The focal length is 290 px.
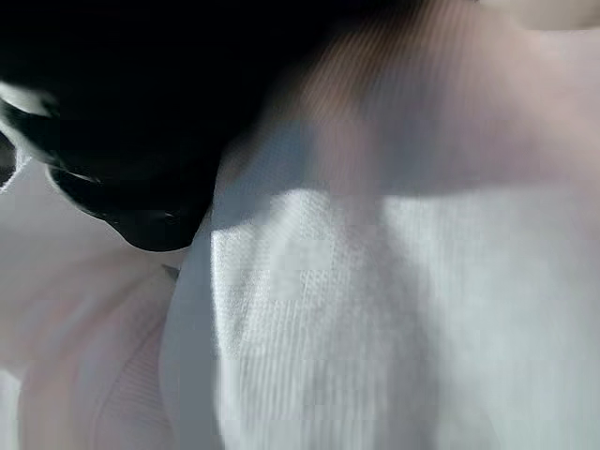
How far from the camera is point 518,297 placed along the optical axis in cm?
6.2

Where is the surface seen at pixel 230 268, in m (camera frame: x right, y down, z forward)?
(-0.011, 0.006, 0.059)

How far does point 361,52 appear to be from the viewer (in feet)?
0.188

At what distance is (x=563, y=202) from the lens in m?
0.052

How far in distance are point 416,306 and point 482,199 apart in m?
0.026

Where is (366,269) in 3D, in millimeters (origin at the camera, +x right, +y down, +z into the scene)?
(16, 6, 59)

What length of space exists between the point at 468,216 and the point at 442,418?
0.039 meters

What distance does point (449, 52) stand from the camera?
5.6cm

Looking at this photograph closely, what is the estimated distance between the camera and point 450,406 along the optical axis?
0.187 ft

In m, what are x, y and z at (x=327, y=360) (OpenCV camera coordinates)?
(0.007, 0.022, 0.053)

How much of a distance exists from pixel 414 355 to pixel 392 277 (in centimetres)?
1.7

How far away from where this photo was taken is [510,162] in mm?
55

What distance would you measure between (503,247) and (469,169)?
2.0 centimetres

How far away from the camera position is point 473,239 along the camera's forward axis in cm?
6.3

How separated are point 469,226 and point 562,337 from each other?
0.082 ft

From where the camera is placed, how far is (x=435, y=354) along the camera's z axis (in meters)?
0.063

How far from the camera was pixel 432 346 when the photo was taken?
0.208ft

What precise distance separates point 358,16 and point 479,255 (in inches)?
2.12
